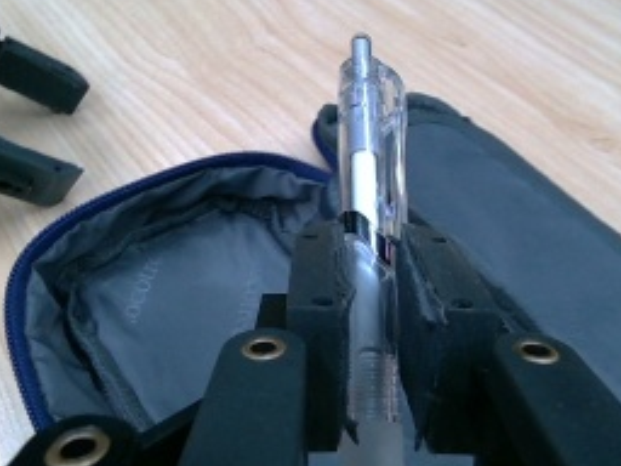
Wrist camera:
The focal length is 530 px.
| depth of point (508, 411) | 0.064 m. |
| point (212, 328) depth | 0.199 m. |
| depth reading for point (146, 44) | 0.319 m. |
